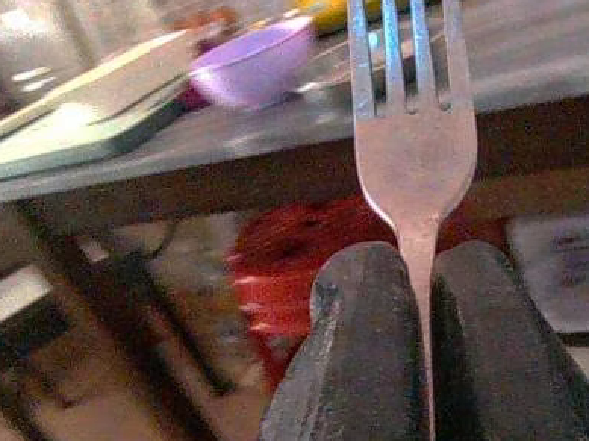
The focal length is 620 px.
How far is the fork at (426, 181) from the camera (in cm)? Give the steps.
True span ≈ 2.1 cm
Opposite edges: (361, 185), (471, 179)
Span in the image = √((471 − 361)² + (185 − 179)²) = 110 px
Distance from the camera = focal length × true span / span in the image = 620 × 2.1 / 110 = 11.8 cm
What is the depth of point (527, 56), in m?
0.50
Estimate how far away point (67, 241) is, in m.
0.89
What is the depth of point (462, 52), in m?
0.13
